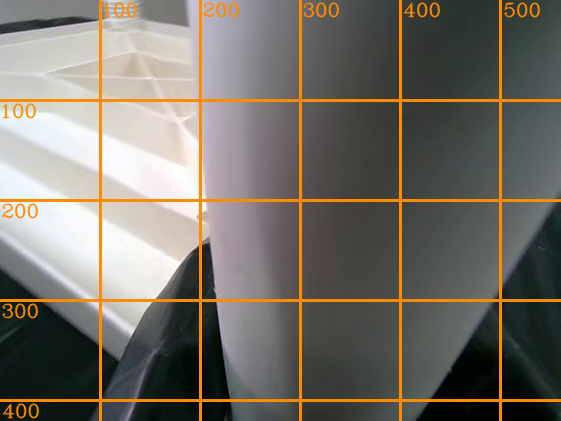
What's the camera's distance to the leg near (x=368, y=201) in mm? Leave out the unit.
48

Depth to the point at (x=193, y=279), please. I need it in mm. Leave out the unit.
65

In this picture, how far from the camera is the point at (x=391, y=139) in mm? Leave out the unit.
44

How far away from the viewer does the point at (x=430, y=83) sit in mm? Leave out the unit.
41

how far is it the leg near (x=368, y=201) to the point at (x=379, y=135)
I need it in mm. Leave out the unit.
9

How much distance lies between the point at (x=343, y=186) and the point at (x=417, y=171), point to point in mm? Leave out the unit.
10

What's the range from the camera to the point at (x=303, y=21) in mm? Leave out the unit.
41

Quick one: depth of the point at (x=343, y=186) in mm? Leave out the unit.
48

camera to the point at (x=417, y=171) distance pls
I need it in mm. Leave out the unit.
46

